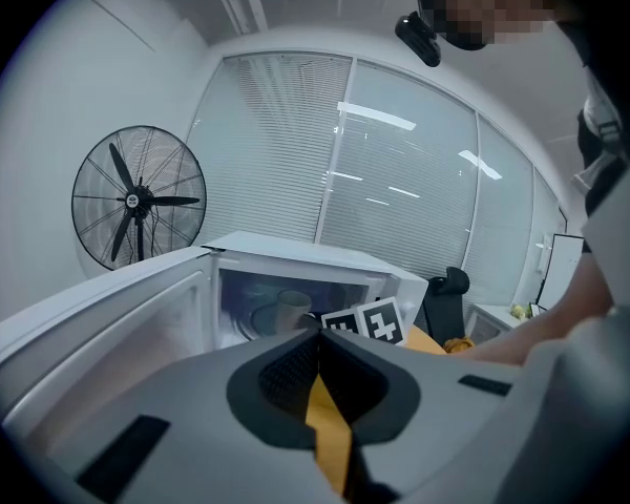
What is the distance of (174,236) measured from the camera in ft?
2.536

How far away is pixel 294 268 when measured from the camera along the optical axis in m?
0.259

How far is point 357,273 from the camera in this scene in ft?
0.962

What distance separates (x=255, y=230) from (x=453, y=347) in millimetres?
1281

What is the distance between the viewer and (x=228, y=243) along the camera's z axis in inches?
10.49

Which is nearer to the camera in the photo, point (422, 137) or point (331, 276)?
point (331, 276)

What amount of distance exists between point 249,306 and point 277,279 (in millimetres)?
127

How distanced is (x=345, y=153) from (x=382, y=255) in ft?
2.160

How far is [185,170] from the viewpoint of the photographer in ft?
2.206

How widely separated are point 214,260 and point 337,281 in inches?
8.30

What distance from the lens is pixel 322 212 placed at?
0.905 metres

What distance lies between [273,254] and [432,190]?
43.83 inches

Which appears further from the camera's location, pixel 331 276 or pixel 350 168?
pixel 350 168

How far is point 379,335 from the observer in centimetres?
16.3

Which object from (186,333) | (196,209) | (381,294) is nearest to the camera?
(186,333)

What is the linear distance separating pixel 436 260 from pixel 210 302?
1.227 metres

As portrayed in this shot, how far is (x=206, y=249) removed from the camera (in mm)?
205

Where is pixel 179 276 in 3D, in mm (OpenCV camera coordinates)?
(-145, 26, 138)

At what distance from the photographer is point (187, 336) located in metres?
0.168

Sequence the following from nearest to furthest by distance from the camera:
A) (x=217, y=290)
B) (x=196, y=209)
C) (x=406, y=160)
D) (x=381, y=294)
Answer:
(x=217, y=290)
(x=381, y=294)
(x=196, y=209)
(x=406, y=160)

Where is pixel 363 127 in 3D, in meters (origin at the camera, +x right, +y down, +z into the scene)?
(0.302, -0.777, 0.818)

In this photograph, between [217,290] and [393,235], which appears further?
[393,235]

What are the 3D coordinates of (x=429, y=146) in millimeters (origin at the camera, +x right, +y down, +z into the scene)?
(775, -718, 816)
